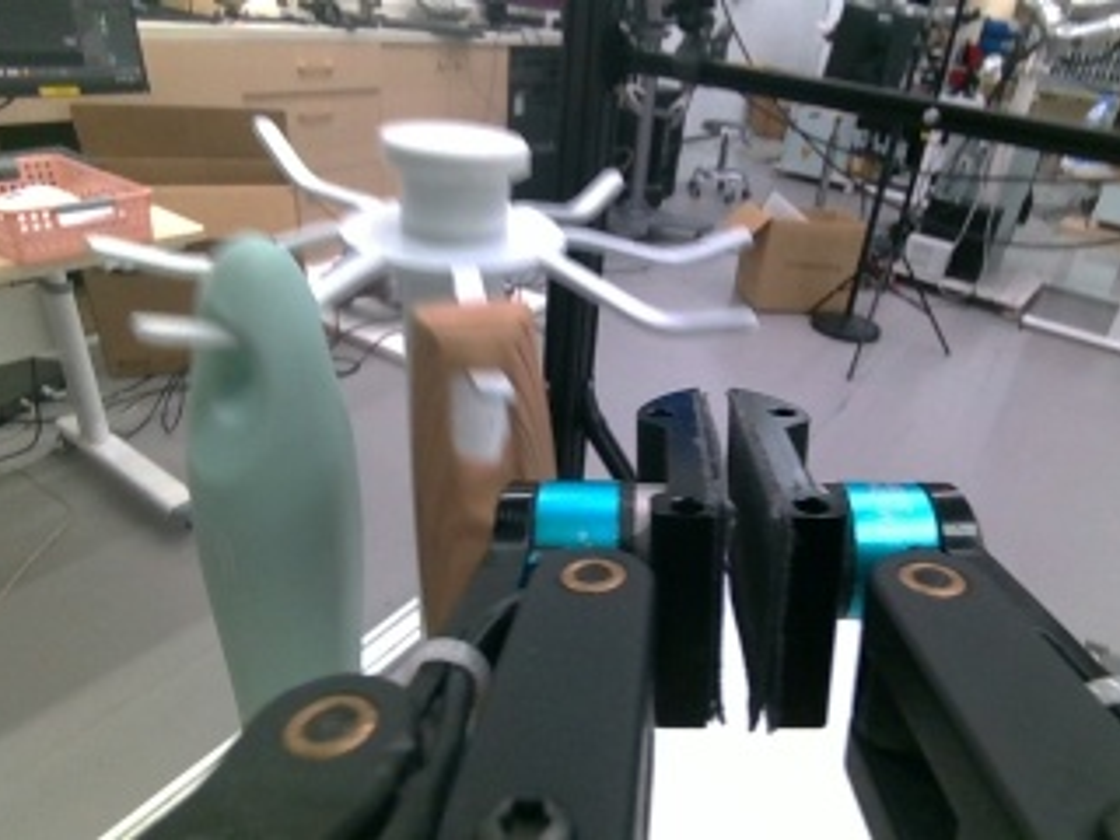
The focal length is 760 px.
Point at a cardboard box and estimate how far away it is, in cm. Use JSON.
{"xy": [796, 264], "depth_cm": 299.0}
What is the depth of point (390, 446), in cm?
193.4
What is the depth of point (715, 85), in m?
1.214
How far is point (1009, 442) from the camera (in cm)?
234.0
